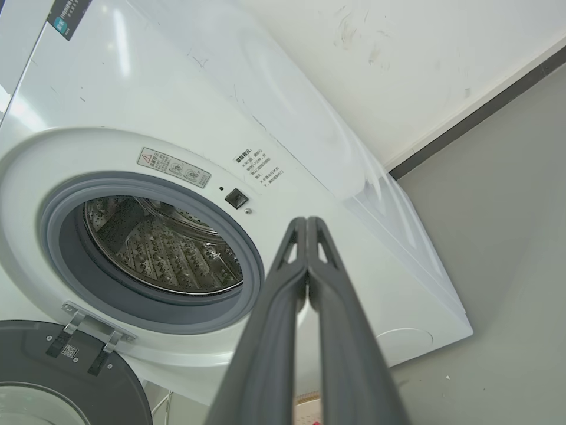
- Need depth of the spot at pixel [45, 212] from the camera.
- 16 inches.
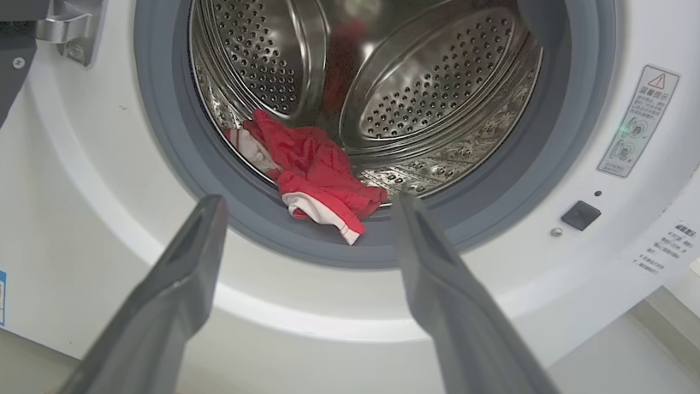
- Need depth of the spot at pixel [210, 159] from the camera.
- 14 inches.
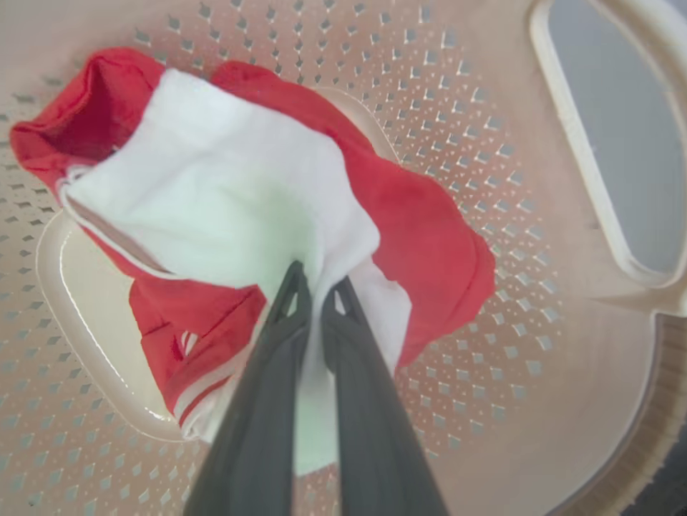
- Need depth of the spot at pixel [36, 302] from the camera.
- 8 inches.
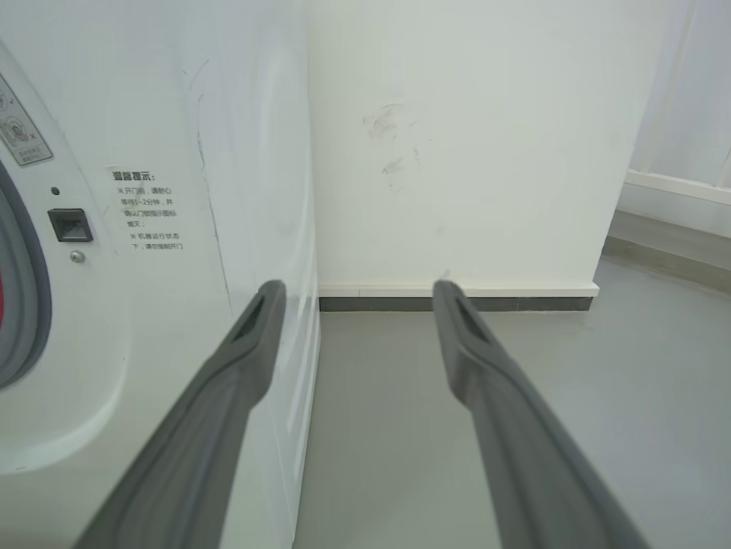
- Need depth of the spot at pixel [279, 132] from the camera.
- 16 inches.
